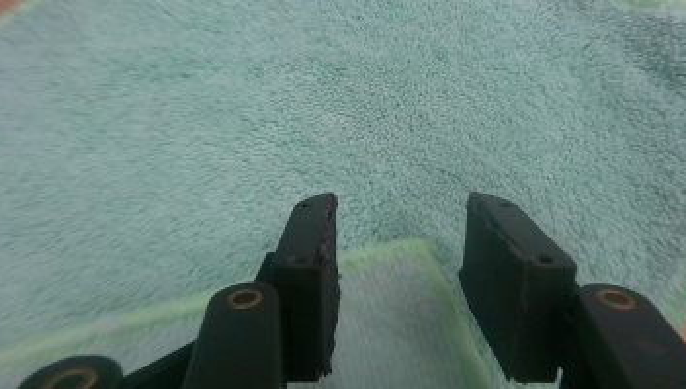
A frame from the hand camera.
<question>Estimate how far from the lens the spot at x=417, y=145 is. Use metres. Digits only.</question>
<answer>0.142</answer>
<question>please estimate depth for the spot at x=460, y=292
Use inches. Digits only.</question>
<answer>4.7</answer>
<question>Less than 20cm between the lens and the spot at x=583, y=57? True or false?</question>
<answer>True.</answer>
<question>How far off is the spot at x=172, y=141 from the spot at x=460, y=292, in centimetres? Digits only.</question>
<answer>10.6</answer>
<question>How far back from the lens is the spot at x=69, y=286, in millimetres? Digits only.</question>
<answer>130</answer>
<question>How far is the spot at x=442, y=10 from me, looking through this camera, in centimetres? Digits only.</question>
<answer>16.4</answer>
